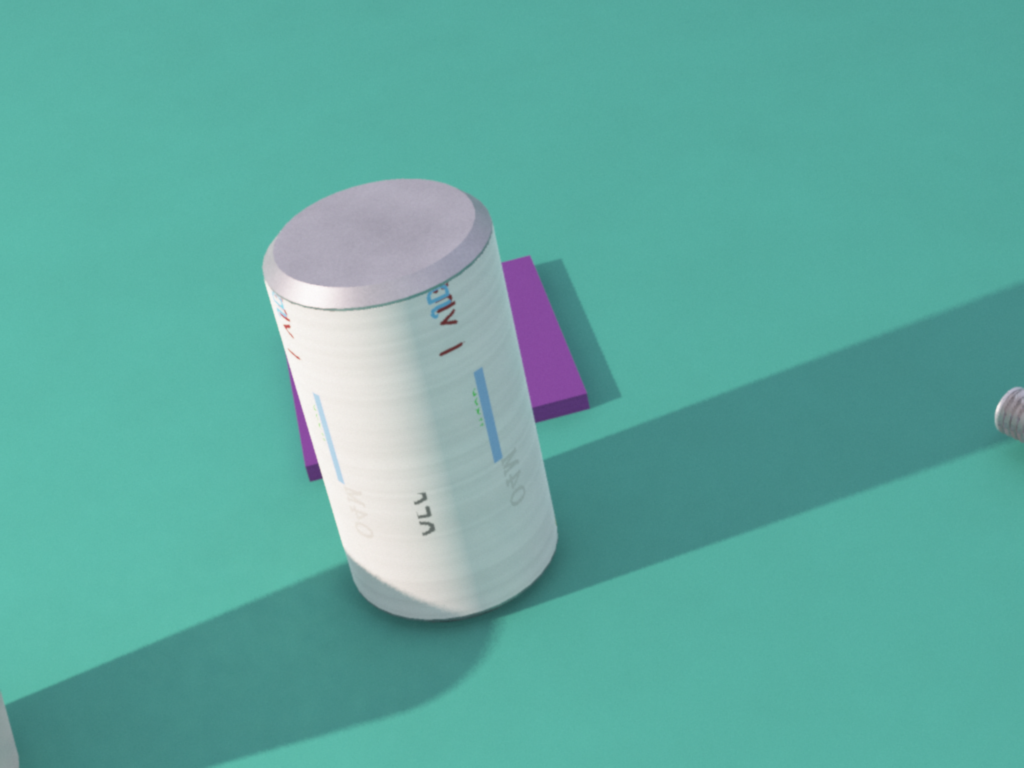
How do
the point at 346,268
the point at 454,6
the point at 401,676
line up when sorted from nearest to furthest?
the point at 346,268 < the point at 401,676 < the point at 454,6

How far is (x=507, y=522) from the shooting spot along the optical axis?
0.561 meters

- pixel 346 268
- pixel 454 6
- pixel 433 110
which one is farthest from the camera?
pixel 454 6

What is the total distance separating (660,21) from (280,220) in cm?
21.9

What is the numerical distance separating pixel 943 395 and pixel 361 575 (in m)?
0.202

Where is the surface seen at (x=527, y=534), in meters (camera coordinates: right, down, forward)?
(0.005, 0.045, 0.570)

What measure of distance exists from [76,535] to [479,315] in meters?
0.199

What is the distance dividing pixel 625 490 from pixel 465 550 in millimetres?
77

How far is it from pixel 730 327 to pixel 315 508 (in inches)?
6.42

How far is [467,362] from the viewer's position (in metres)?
0.528

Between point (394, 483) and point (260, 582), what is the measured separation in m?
0.089

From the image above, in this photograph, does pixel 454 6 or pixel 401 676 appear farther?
pixel 454 6

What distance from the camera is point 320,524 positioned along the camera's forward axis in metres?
0.629

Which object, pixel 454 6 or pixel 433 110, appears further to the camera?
pixel 454 6

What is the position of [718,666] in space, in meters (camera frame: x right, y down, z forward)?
(0.059, 0.081, 0.542)

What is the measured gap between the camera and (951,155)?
0.752 meters

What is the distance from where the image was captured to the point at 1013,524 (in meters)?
0.569

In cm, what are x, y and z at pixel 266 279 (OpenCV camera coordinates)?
(-6.8, -2.9, 52.9)

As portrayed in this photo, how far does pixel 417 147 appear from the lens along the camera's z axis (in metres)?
0.839

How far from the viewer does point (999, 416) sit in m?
0.589

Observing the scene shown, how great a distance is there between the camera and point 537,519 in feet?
1.882

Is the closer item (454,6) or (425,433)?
(425,433)

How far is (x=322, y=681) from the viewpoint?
566mm
